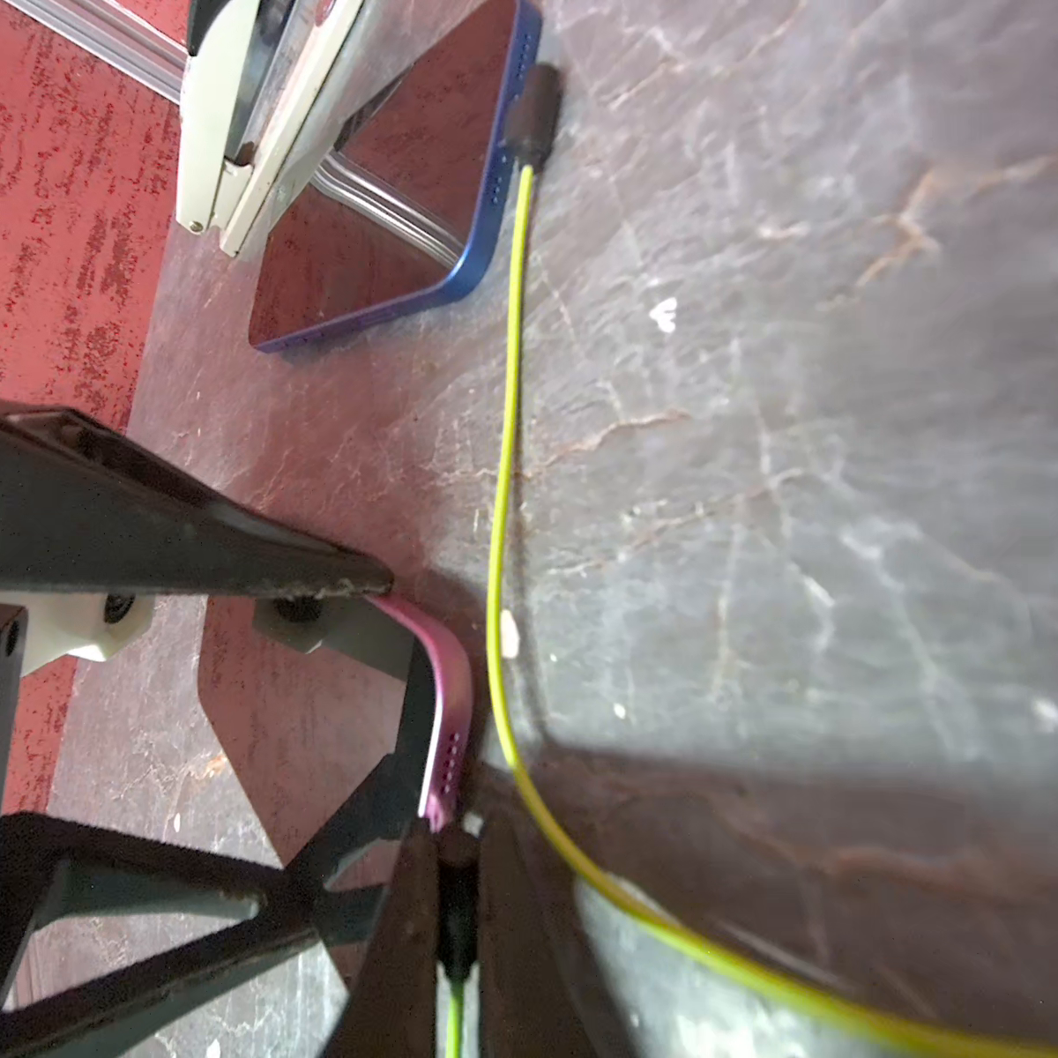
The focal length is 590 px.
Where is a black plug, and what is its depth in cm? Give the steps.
Position in the image: (530, 122)
Edges: (522, 163), (543, 63)
Apparent size = √((543 − 522)² + (163 − 63)²) = 102 px
True size ≈ 2.2 cm
Depth = focal length × true size ÷ apparent size = 590 × 2.2 ÷ 102 = 12.7 cm
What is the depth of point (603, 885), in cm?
8.4
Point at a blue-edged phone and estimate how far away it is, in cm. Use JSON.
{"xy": [383, 240], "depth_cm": 17.0}
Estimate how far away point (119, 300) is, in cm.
58.4
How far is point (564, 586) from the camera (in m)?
0.10
